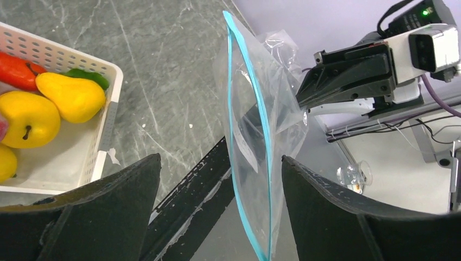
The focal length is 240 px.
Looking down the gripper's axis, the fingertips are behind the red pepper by 19.2 centimetres.
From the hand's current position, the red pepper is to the left.
